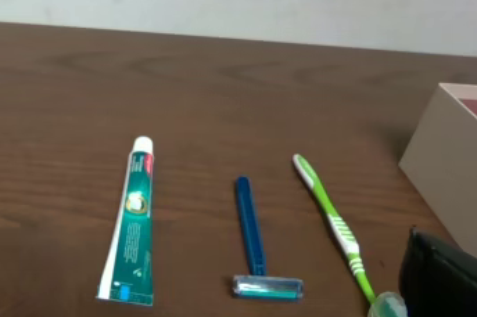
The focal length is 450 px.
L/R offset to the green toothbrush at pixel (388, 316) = right 12.5 centimetres
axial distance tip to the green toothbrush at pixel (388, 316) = 11.1 centimetres
